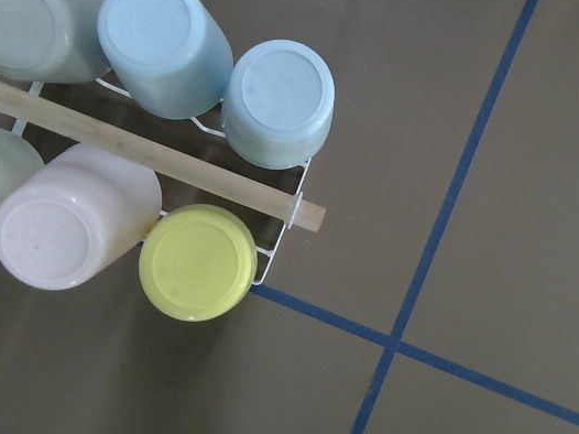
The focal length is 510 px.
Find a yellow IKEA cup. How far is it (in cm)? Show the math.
Position in the image: (197, 255)
Opposite edges: (197, 205), (197, 321)
Apparent span = 321 − 205 = 116 px
True span ≈ 5.9 cm
Depth = focal length × true span / apparent span = 510 × 5.9 / 116 = 25.9 cm
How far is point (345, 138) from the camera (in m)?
0.43
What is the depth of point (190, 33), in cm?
26.9
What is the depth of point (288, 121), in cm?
27.4
